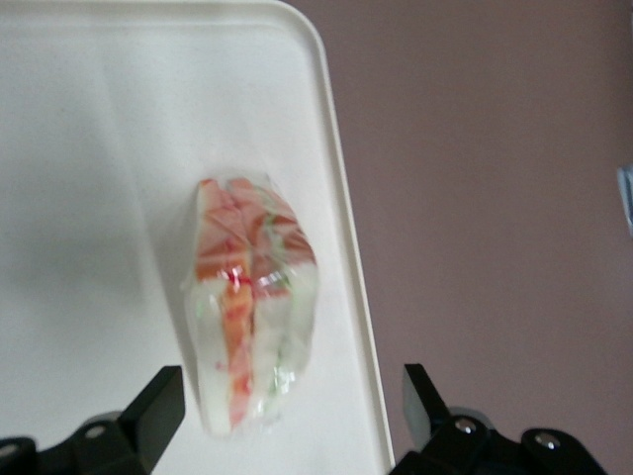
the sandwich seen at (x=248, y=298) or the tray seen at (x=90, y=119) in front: the sandwich
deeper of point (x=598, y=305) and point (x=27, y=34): point (x=598, y=305)
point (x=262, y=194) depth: 223 millimetres
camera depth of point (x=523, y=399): 317 millimetres
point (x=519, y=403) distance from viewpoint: 316 millimetres
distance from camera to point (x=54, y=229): 204 millimetres
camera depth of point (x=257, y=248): 182 millimetres
